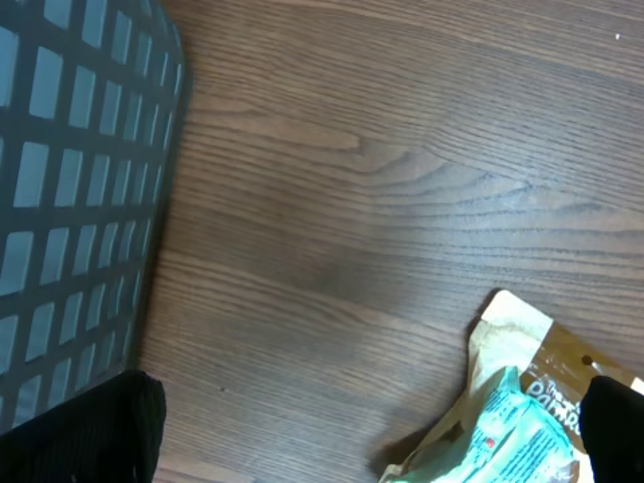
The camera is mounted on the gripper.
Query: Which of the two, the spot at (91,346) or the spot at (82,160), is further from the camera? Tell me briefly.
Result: The spot at (91,346), I'd say.
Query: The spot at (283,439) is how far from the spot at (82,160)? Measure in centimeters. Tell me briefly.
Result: About 25.3 centimetres apart.
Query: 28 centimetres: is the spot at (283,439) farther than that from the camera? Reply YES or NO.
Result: YES.
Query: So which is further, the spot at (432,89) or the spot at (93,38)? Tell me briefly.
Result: Looks like the spot at (432,89).
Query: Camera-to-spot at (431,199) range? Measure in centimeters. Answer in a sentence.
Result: It's about 32.0 centimetres away.
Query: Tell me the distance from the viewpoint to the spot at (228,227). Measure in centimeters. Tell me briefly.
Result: Close to 34.5 centimetres.
